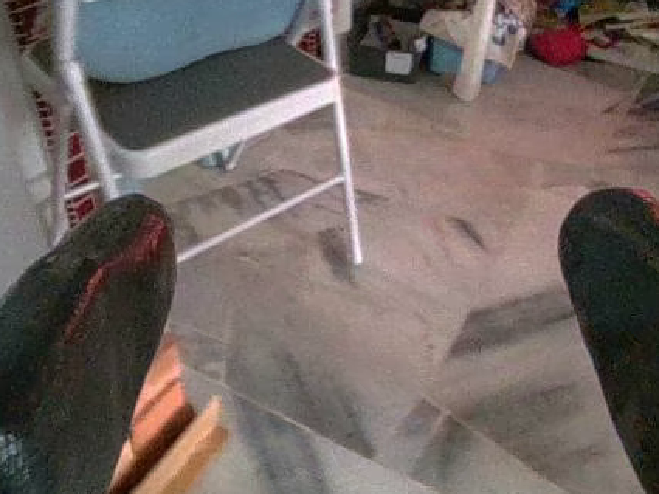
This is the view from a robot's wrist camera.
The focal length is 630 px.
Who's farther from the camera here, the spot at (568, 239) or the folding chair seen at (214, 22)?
the folding chair seen at (214, 22)
